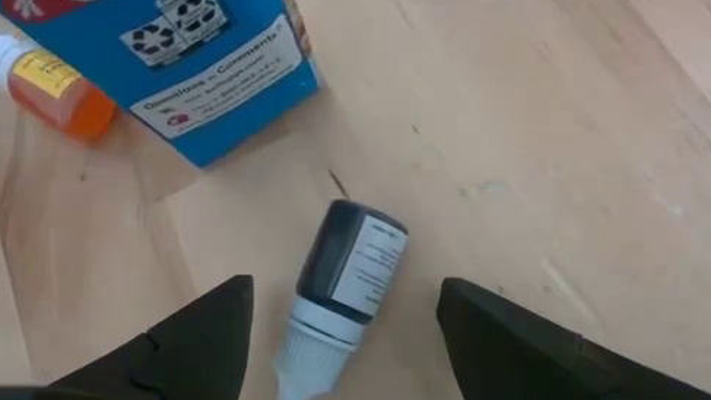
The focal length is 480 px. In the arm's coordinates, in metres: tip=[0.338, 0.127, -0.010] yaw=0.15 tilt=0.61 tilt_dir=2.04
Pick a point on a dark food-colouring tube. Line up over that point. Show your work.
Dark food-colouring tube: pixel (339, 291)
Going straight down, the gripper lands at: (358, 293)
Gap right in the image ≈ -0.003 m
Gap up in the image ≈ -0.001 m
Image right, in the arm's axes = (cos(yaw), sin(yaw)) = (cos(0.15), sin(0.15)) = (0.989, 0.149)
Image up, in the arm's axes = (-sin(yaw), cos(yaw)) = (-0.149, 0.989)
Move = gap right × image right + gap up × image up = -0.003 × (0.989, 0.149) + (-0.001) × (-0.149, 0.989) = (-0.003, -0.001) m
New position = tip + move = (0.338, 0.127) + (-0.003, -0.001) = (0.335, 0.126) m
Distance to move = √((-0.003)² + (-0.001)²) = 0.003 m
Already lined up (within 0.02 m)? 0.003 < 0.02, so yes
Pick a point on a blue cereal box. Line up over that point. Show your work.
Blue cereal box: pixel (140, 35)
Going straight down, the gripper lands at: (358, 293)
Gap right in the image ≈ -0.031 m
Gap up in the image ≈ 0.040 m
Image right, in the arm's axes = (cos(yaw), sin(yaw)) = (cos(0.15), sin(0.15)) = (0.989, 0.149)
Image up, in the arm's axes = (-sin(yaw), cos(yaw)) = (-0.149, 0.989)
Move = gap right × image right + gap up × image up = -0.031 × (0.989, 0.149) + 0.040 × (-0.149, 0.989) = (-0.037, 0.035) m
New position = tip + move = (0.338, 0.127) + (-0.037, 0.035) = (0.301, 0.162) m
Distance to move = √((-0.037)² + 0.035²) = 0.051 m
Already lined up (within 0.02 m)? 0.051 ≥ 0.02, so no
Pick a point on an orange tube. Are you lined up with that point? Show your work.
Orange tube: pixel (47, 86)
Going straight down, the gripper lands at: (358, 293)
Gap right in the image ≈ -0.079 m
Gap up in the image ≈ 0.052 m
Image right, in the arm's axes = (cos(yaw), sin(yaw)) = (cos(0.15), sin(0.15)) = (0.989, 0.149)
Image up, in the arm's axes = (-sin(yaw), cos(yaw)) = (-0.149, 0.989)
Move = gap right × image right + gap up × image up = -0.079 × (0.989, 0.149) + 0.052 × (-0.149, 0.989) = (-0.086, 0.040) m
New position = tip + move = (0.338, 0.127) + (-0.086, 0.040) = (0.252, 0.167) m
Distance to move = √((-0.086)² + 0.040²) = 0.095 m
Lined up (within 0.02 m)? 0.095 ≥ 0.02, so no
